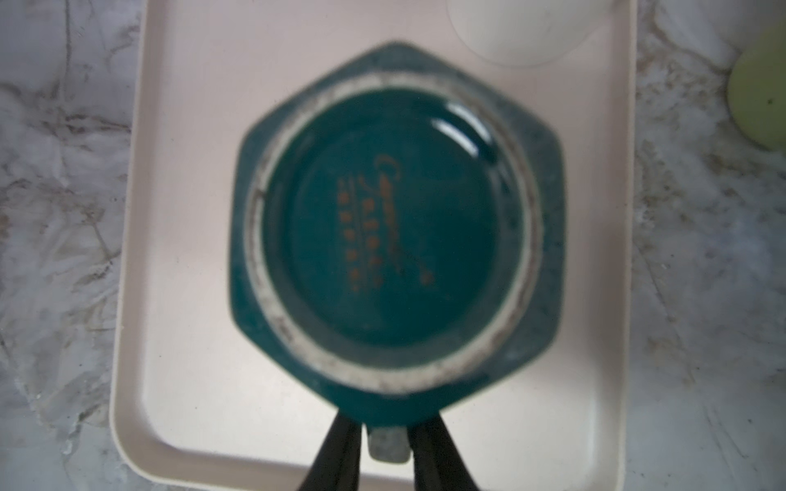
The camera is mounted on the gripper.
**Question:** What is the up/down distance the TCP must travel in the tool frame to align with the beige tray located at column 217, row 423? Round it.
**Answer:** 7 cm down.

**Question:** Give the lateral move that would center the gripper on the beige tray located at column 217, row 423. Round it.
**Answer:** 10 cm left.

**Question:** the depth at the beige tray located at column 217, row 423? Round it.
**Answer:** 16 cm.

